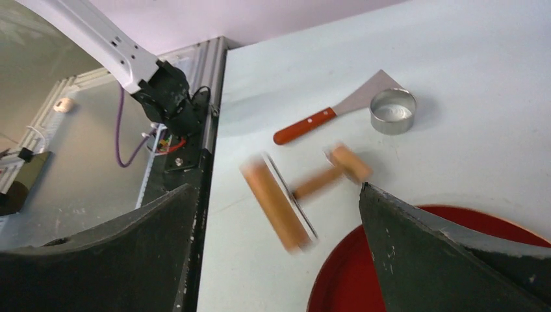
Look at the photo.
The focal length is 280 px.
Say how far the point at [446, 138] is from the point at [131, 112]. (in inches) Digits only. Answer: 26.5
Judging from the image, how far is the point at [134, 112] from the point at [357, 233] in inches? Digits only. Answer: 23.2
Check: the point at [445, 209] nearer than 8 in to camera? Answer: no
camera to the point at [131, 112] longer than camera to the point at [399, 155]? Answer: yes
Which is nearer in depth, the point at [134, 112] or the point at [405, 299]? Answer: point at [405, 299]
Along the viewing direction, how far away is the point at [357, 233] in inches? Digits only. Answer: 13.9
